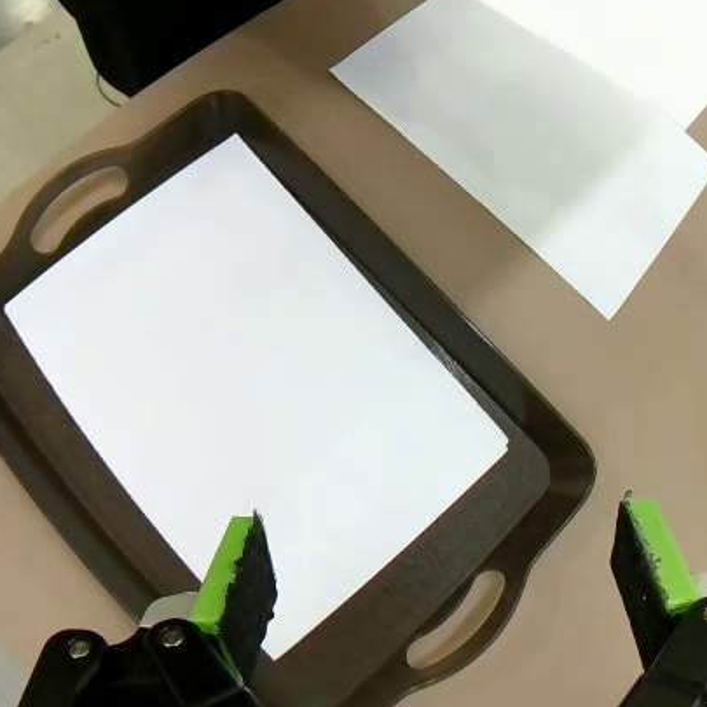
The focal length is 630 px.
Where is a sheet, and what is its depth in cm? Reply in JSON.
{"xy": [210, 339], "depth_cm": 40.2}
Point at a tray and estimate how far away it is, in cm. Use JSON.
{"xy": [346, 674], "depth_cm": 37.3}
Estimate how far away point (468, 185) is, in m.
0.473
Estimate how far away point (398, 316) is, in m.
0.432
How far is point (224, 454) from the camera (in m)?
0.388
